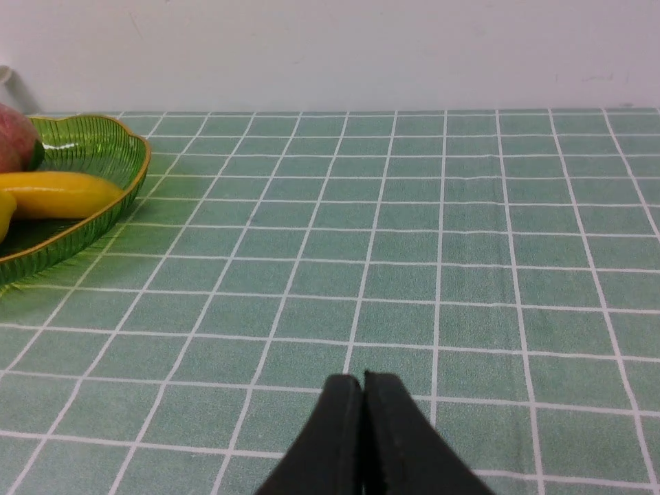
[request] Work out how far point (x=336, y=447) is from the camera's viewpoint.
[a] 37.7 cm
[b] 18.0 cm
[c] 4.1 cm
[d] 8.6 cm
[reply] [d]
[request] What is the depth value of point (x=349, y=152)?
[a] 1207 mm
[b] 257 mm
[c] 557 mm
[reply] [c]
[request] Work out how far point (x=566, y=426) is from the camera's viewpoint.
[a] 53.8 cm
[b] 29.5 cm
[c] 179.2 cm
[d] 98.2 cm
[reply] [b]
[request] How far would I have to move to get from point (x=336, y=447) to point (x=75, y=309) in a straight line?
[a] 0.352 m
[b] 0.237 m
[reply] [a]
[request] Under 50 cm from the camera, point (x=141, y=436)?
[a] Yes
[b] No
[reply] [a]
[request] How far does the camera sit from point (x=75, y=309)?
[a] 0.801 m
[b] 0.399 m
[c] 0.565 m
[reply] [b]
